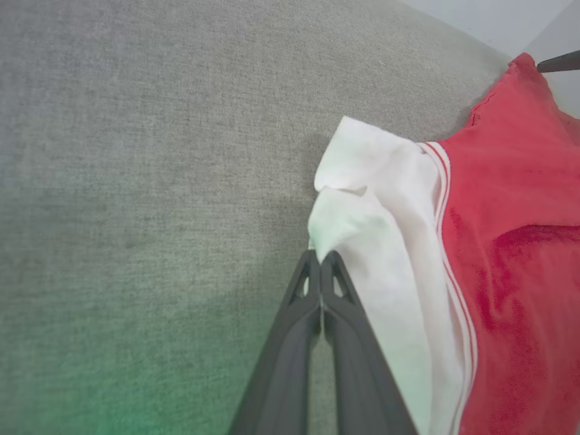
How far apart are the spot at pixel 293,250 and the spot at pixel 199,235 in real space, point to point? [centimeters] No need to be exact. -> Roughly 4 centimeters.
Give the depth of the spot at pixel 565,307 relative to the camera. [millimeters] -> Roughly 145 millimeters.
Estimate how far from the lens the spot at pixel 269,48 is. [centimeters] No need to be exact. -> Roughly 17 centimeters.
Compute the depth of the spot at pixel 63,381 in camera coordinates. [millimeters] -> Roughly 89 millimeters.
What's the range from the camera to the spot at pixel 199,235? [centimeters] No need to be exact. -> Roughly 11 centimeters.
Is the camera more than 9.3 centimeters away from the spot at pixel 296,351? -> No.
